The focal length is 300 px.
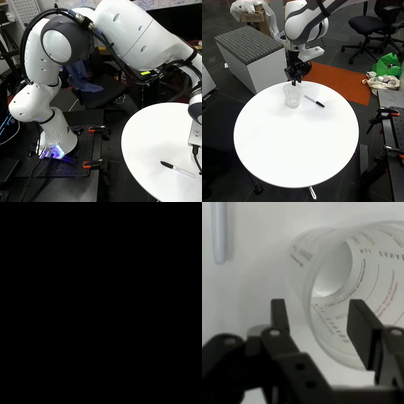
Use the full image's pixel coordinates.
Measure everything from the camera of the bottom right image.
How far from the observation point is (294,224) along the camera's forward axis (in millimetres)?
275

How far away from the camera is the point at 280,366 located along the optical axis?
0.098 metres

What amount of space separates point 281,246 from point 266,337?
0.550ft

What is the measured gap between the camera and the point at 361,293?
287mm

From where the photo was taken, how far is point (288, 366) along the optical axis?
98 millimetres

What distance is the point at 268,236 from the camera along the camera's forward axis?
271 mm

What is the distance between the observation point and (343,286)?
1.001 feet

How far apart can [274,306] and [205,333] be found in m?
0.151

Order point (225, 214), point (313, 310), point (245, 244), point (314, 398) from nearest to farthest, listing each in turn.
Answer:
point (314, 398) < point (225, 214) < point (245, 244) < point (313, 310)

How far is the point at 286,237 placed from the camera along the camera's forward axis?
276mm

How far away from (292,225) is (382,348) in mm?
177

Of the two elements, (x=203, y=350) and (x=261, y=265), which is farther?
(x=261, y=265)

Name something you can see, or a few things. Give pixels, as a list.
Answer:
- cup (402,288)

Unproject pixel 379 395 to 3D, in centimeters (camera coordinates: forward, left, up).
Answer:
(9.9, -2.3, -2.8)

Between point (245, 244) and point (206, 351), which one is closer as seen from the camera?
point (206, 351)

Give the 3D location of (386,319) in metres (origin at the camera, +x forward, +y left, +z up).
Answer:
(0.240, -0.062, -0.012)

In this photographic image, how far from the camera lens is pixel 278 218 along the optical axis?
269 mm

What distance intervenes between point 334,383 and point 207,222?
0.212 metres
